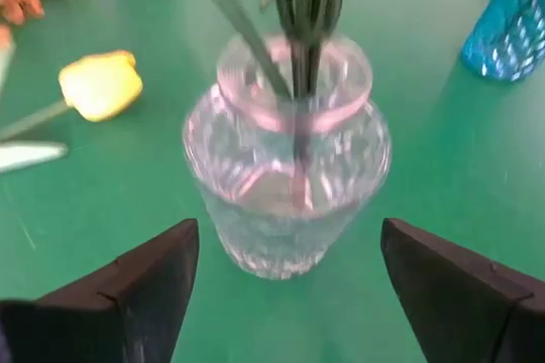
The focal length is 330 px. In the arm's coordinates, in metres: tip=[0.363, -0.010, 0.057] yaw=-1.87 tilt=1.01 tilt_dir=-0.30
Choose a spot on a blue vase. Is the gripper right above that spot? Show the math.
Blue vase: at (523, 26)
Where the gripper would land: (281, 290)
Gap right in the picture: about 0.165 m
Gap up in the picture: about 0.161 m
Picture right, in the arm's axes = (cos(yaw), sin(yaw)) = (cos(-1.87), sin(-1.87)) = (-0.295, -0.956)
Picture up, in the arm's axes = (-sin(yaw), cos(yaw)) = (0.956, -0.295)
Move = gap right * picture right + gap up * picture up = 0.165 * (-0.295, -0.956) + 0.161 * (0.956, -0.295) = (0.105, -0.205) m
Goal = tip + move = (0.363, -0.010) + (0.105, -0.205) = (0.468, -0.215) m
Length of the move = sqrt(0.105^2 + (-0.205)^2) = 0.230 m
Lined up (within 0.02 m)? 0.230 >= 0.02, so no
